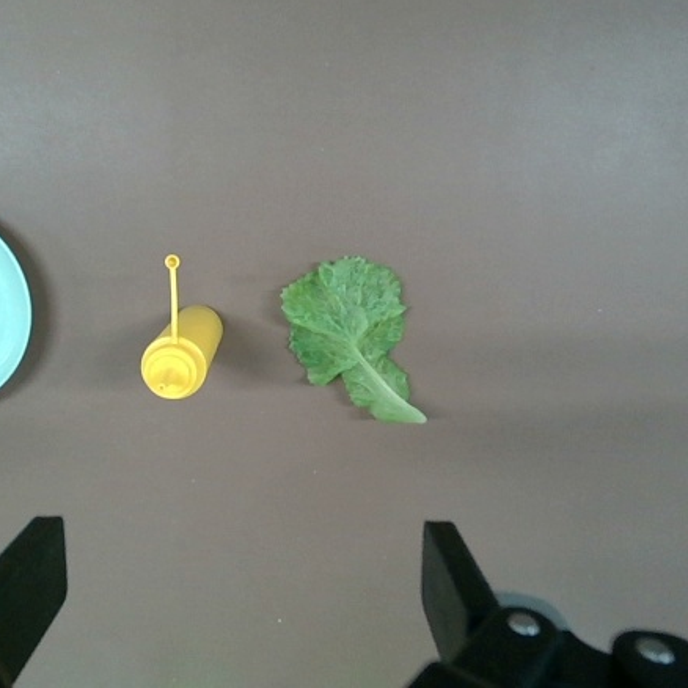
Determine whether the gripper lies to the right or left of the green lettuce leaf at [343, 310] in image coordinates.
Left
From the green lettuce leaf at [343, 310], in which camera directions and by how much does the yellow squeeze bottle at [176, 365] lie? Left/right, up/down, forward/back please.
Left: 12.8 cm / down: 3.9 cm / back: 13.0 cm
